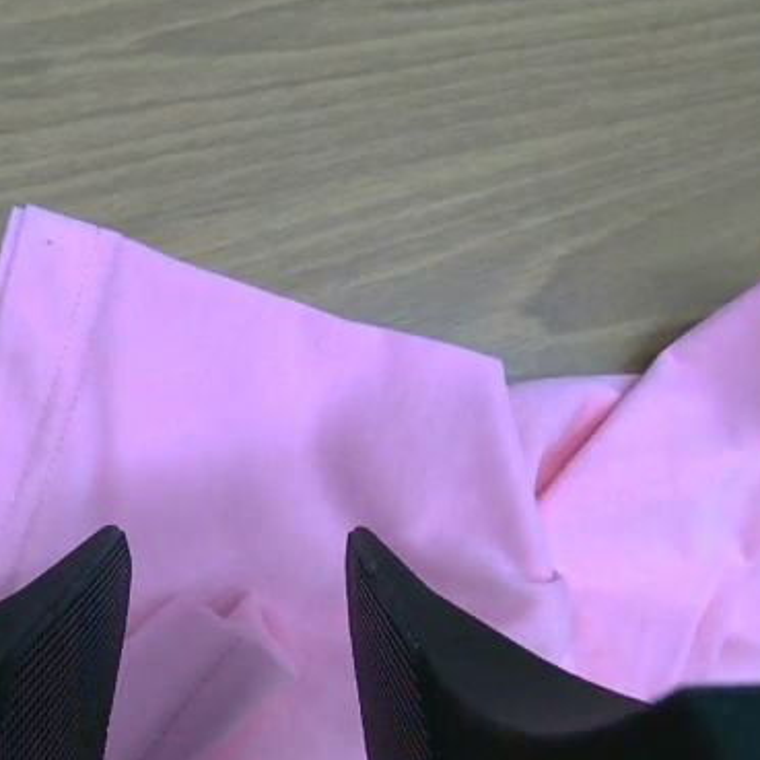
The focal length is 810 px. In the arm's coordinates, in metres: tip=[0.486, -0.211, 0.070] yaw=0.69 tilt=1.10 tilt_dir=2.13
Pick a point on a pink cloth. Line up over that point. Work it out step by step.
Pink cloth: pixel (703, 517)
Spot straight below the gripper: (196, 562)
Gap right in the image ≈ 0.132 m
Gap up in the image ≈ 0.011 m
Image right, in the arm's axes = (cos(yaw), sin(yaw)) = (cos(0.69), sin(0.69)) = (0.771, 0.637)
Image up, in the arm's axes = (-sin(yaw), cos(yaw)) = (-0.637, 0.771)
Move = gap right × image right + gap up × image up = 0.132 × (0.771, 0.637) + 0.011 × (-0.637, 0.771) = (0.095, 0.093) m
Goal = tip + move = (0.486, -0.211) + (0.095, 0.093) = (0.581, -0.118) m
Distance to move = √(0.095² + 0.093²) = 0.133 m
Lined up to begin with (within 0.02 m)? 0.133 ≥ 0.02, so no
